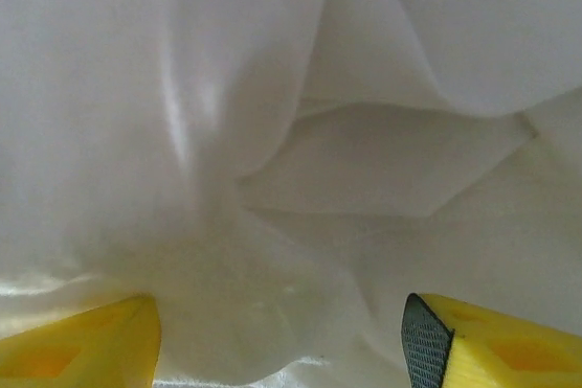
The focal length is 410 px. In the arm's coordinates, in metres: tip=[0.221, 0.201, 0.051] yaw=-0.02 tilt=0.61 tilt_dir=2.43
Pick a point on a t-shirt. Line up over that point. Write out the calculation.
T-shirt: at (289, 161)
Going straight down, the gripper lands at: (313, 290)
Offset right in the picture ≈ -0.010 m
Offset up in the picture ≈ 0.034 m
Picture right, in the arm's axes = (cos(yaw), sin(yaw)) = (cos(-0.02), sin(-0.02)) = (1.000, -0.020)
Picture up, in the arm's axes = (-sin(yaw), cos(yaw)) = (0.020, 1.000)
Move = offset right * picture right + offset up * picture up = -0.010 * (1.000, -0.020) + 0.034 * (0.020, 1.000) = (-0.009, 0.034) m
Target = tip + move = (0.221, 0.201) + (-0.009, 0.034) = (0.212, 0.235) m
Length of the move = sqrt((-0.009)^2 + 0.034^2) = 0.035 m
Lined up already (within 0.02 m)? 0.035 >= 0.02, so no
